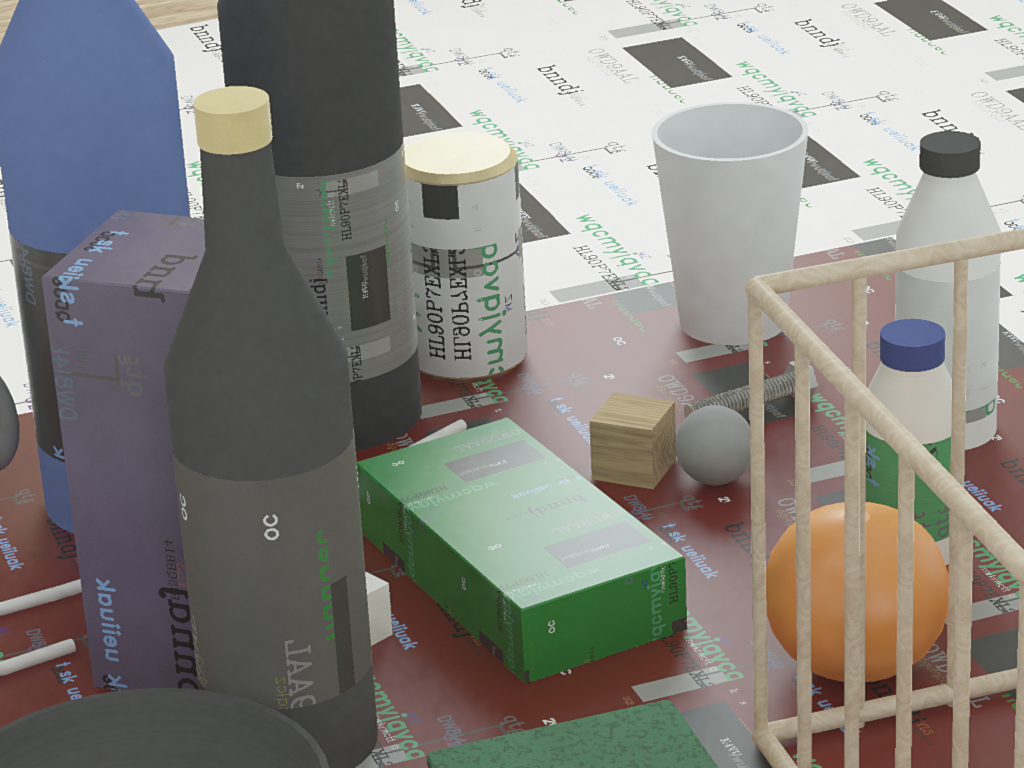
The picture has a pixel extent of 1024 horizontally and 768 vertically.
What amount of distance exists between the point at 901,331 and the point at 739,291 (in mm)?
247

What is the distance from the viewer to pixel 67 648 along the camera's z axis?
1.420m

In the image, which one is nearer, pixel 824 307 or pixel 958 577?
pixel 958 577

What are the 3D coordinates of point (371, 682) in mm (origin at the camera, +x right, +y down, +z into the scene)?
(-61, 129, 1331)

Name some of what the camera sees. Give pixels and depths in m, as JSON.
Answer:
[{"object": "can", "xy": [466, 256], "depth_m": 1.618}, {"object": "block", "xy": [633, 440], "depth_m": 1.531}]

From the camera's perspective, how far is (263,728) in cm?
128.8

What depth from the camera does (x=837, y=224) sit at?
333.8 centimetres

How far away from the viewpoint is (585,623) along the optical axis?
4.541 feet

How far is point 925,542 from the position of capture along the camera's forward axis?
1.348 meters

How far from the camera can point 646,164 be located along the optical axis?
3515 mm

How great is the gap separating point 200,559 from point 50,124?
0.834ft

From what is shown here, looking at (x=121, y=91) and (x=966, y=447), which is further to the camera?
(x=966, y=447)

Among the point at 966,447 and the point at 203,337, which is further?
the point at 966,447

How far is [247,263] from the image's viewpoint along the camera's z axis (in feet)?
4.035

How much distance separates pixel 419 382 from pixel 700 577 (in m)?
0.229

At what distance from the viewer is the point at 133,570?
1358 millimetres

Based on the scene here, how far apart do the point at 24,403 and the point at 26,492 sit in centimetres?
149.4

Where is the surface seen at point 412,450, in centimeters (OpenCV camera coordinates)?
(-4.9, 3.3, 150.4)
